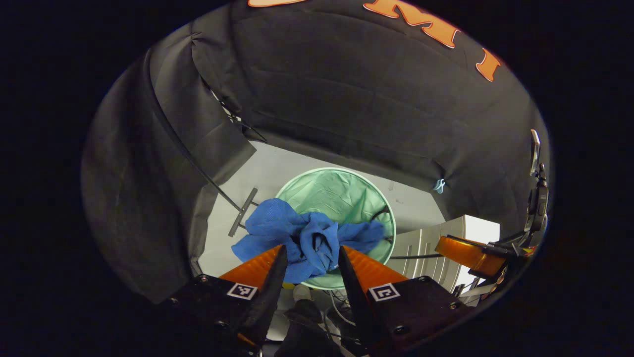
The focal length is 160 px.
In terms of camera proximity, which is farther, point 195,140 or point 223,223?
point 223,223

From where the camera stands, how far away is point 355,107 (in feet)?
2.090

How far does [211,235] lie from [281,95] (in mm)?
994

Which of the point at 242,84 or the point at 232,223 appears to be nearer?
the point at 242,84

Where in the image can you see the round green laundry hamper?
(342, 191)

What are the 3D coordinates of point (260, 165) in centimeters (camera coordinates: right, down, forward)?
(-37.2, -11.5, 101.0)

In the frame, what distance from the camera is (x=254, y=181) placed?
965mm

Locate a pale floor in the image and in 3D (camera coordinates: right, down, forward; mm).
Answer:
(277, 169), at (-257, -87, 1013)

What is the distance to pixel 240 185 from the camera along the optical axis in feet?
3.102

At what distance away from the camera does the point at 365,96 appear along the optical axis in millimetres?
566

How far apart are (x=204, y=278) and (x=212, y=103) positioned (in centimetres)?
87.3

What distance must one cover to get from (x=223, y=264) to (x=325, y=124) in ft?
3.595

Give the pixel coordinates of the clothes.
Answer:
(307, 238)

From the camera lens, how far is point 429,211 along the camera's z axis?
1.029 metres

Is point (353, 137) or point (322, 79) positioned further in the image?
point (353, 137)

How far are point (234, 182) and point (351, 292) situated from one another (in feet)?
3.397

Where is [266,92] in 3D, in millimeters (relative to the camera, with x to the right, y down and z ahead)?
(-249, -500, 646)

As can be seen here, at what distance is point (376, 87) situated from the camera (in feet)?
1.635

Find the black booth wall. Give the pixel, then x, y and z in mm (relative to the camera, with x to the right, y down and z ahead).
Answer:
[347,98], at (137, -411, 603)

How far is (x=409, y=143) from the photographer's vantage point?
725 mm

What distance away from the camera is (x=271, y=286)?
8.5 cm
